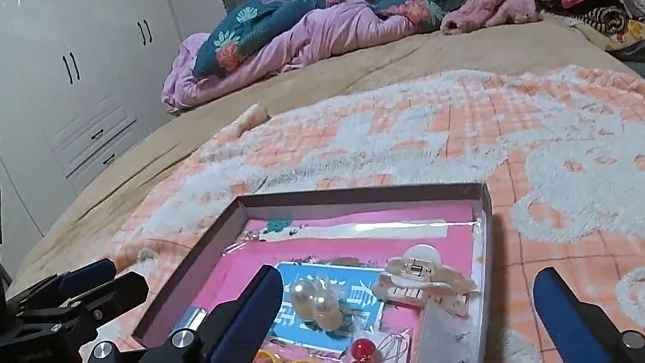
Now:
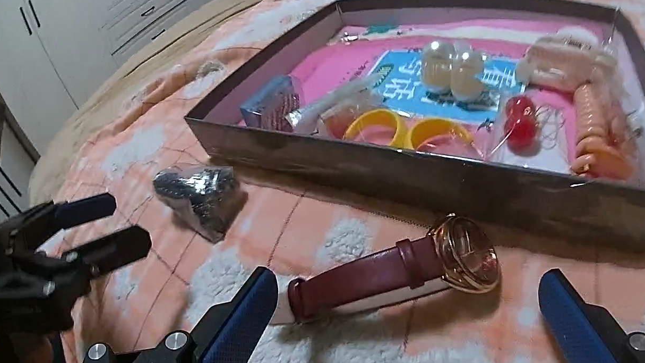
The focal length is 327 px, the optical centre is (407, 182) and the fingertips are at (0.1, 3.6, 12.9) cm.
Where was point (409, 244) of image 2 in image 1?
out of view
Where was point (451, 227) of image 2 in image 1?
out of view
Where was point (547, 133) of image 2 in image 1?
out of view
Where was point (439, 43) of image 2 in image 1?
[303, 284]
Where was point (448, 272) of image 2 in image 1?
out of view
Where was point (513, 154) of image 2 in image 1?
out of view
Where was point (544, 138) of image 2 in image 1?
out of view
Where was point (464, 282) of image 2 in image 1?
out of view
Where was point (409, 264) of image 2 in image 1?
out of view
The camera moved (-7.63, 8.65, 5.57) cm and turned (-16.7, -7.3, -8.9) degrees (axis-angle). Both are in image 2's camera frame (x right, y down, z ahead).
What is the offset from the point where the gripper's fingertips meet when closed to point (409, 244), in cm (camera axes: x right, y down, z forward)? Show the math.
Match in image 1: out of view, so can't triangulate
Depth ≈ 11.6 cm
Right of the camera = (x - centre x) · depth / focal length = (409 - 407) · 11.6 / 327 = 0.1 cm
Down from the camera = (y - centre y) · depth / focal length = (244 - 182) · 11.6 / 327 = 2.2 cm
Offset = (right, down, depth) - fingertips = (0.1, 2.2, 11.6) - (0.1, 3.6, 12.9) = (0.0, -1.4, -1.3) cm
Is that point where the fingertips would close? maybe
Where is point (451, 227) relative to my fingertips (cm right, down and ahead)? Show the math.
Match in image 1: out of view, so can't triangulate
Depth ≈ 12.4 cm
Right of the camera = (x - centre x) · depth / focal length = (451 - 407) · 12.4 / 327 = 1.7 cm
Down from the camera = (y - centre y) · depth / focal length = (227 - 182) · 12.4 / 327 = 1.7 cm
Offset = (right, down, depth) - fingertips = (1.7, 1.7, 12.4) - (0.1, 3.6, 12.9) = (1.6, -1.9, -0.5) cm
Is that point where the fingertips would close? no
